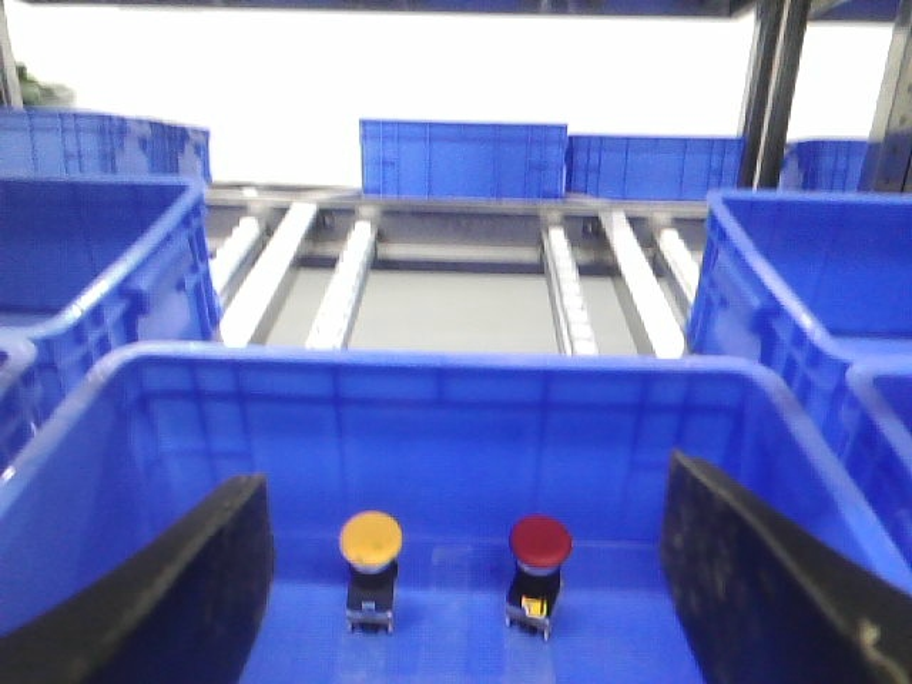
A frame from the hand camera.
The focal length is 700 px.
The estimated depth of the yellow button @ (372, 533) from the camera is 440 millimetres.
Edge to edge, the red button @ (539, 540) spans 37 millimetres.
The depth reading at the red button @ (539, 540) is 441 millimetres.
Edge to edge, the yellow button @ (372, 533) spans 38 millimetres.
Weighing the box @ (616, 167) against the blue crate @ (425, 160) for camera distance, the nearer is the blue crate.
